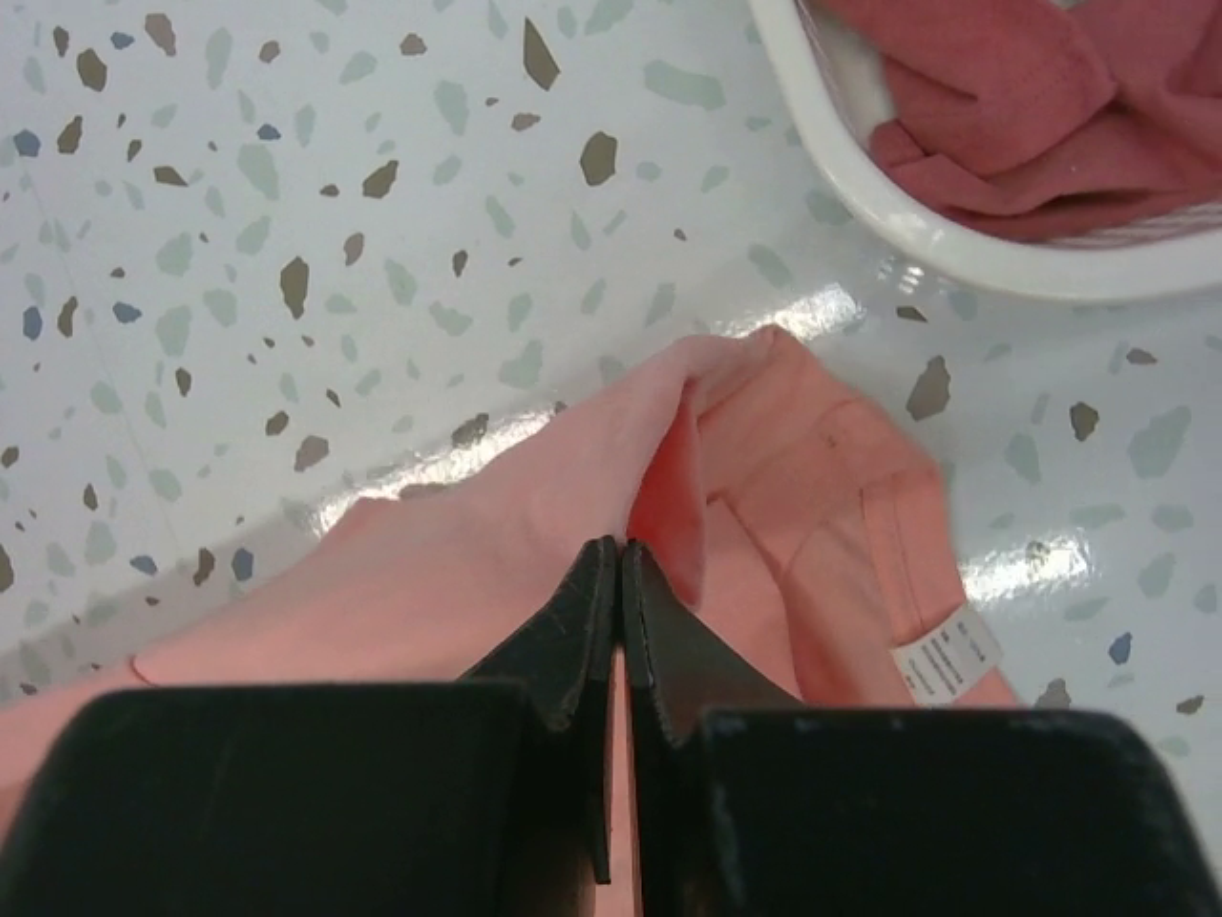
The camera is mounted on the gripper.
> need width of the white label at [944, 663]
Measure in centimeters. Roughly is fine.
approximately 2 cm
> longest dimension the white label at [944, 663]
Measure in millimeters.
approximately 34 mm
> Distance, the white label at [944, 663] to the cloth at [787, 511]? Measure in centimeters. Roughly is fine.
approximately 8 cm
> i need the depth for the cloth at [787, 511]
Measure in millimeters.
approximately 269 mm
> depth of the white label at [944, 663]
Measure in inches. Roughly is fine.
approximately 10 in
